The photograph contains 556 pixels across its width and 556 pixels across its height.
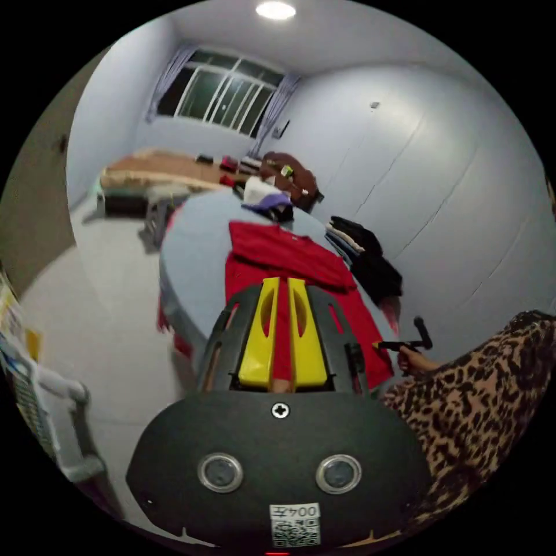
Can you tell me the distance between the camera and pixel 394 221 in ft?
3.636

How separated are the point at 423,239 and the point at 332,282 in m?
0.920

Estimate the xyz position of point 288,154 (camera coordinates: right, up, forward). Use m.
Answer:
(0.120, 2.253, 2.316)

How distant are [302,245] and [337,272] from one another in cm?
24.0

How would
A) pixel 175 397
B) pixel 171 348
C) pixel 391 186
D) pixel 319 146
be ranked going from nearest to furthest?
1. pixel 175 397
2. pixel 171 348
3. pixel 391 186
4. pixel 319 146

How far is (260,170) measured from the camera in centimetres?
238.1

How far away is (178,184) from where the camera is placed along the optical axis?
1.362 meters

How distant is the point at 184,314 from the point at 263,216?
737 millimetres

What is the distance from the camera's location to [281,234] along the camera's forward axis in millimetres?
825

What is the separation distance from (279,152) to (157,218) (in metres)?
2.681

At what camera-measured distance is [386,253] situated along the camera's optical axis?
1186mm

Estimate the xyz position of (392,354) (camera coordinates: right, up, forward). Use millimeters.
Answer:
(537, -336, 632)

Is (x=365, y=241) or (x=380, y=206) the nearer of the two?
(x=365, y=241)

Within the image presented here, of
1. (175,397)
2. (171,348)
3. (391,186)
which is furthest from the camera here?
(391,186)

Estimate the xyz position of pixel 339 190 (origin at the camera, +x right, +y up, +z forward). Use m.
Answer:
(0.641, 1.038, 1.571)

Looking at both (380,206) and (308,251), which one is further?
(380,206)

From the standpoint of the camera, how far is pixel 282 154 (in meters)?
2.411

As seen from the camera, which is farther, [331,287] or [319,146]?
[319,146]

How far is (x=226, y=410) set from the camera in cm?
4.4

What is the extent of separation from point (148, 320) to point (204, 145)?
3.402 metres

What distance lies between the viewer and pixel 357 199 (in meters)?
1.397

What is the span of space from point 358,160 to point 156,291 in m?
2.244

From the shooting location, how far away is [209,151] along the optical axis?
246.1cm
